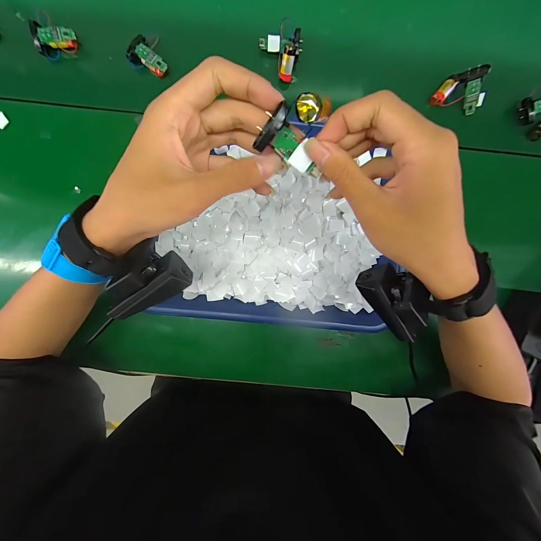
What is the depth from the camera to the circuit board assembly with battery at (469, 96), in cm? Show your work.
Opposite edges: (429, 98), (484, 98)
Actual size across the view ≈ 7.0 cm
Size in pixels = 484 − 429 = 55 px
Focal length ≈ 260 px
Distance = focal length × actual size ÷ size in pixels = 260 × 7.0 ÷ 55 = 33.1 cm
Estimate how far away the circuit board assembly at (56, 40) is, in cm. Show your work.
Opposite edges: (31, 35), (79, 45)
Actual size across the view ≈ 6.2 cm
Size in pixels = √((79 − 31)² + (45 − 35)²) = 49 px
Distance = focal length × actual size ÷ size in pixels = 260 × 6.2 ÷ 49 = 32.9 cm
